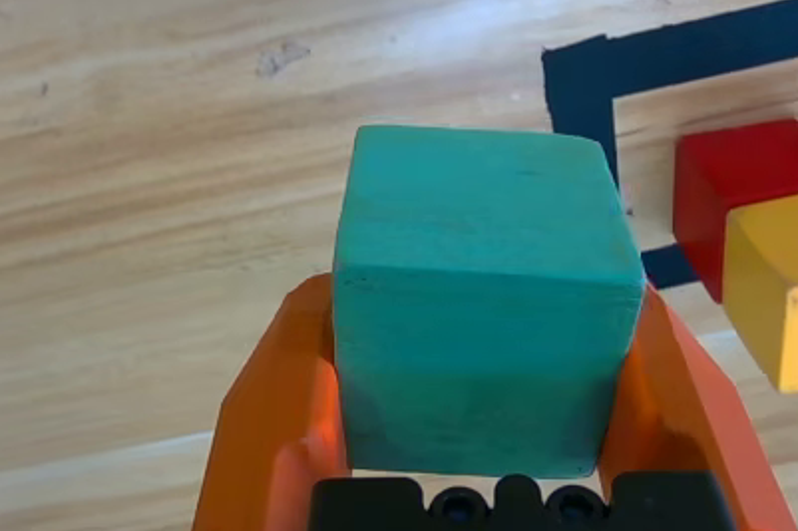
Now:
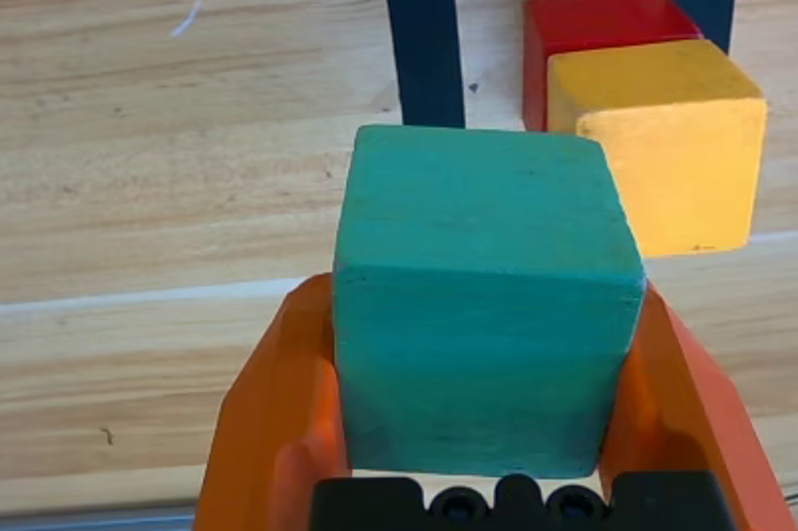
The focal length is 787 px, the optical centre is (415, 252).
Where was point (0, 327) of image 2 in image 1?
[201, 450]
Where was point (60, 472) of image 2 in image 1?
out of view
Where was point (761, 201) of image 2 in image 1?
out of view
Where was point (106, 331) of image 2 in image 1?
hidden
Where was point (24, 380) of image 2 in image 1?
hidden
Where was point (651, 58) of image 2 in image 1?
out of view
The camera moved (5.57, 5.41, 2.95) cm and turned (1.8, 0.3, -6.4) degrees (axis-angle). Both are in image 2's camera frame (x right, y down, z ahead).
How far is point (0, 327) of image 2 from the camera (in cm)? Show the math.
In image 1: (201, 450)
Lens distortion: small
With the camera's turn undone = (201, 450) rotated by (-1.8, -0.3, 6.4) degrees = (173, 451)
Shift in x = 173 - 0 = 173 px
Pixels from centre = 173 - 415 = -242 px
Depth = (focal length * move right - pixels from centre * move ahead) / shift = (787 * 5.57 - (-242) * 2.95) / 173 = (4383.59 - (-713.9)) / 173 = 5097.49 / 173 = 29.5 cm
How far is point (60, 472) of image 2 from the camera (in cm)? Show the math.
In image 1: out of view, so can't triangulate
Estimated depth ≈ 33.7 cm
